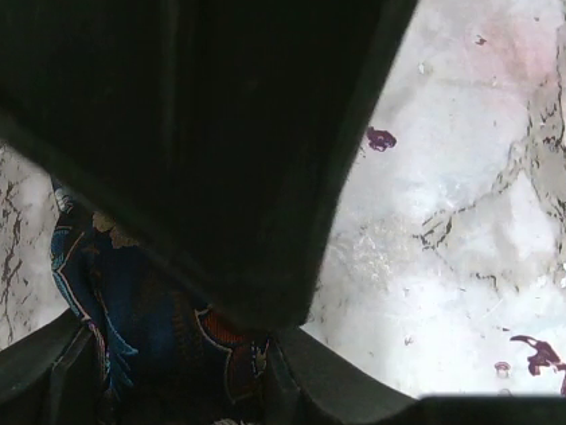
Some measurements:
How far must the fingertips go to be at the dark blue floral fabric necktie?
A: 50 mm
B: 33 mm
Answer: A: 50 mm
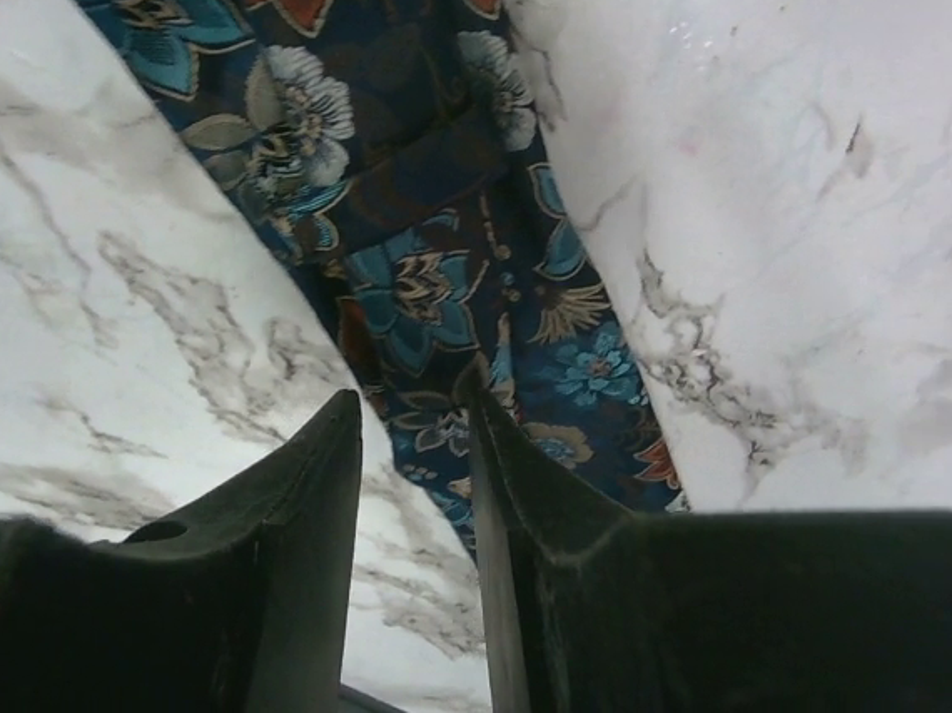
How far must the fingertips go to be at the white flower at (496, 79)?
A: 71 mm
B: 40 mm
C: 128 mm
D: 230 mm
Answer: A: 71 mm
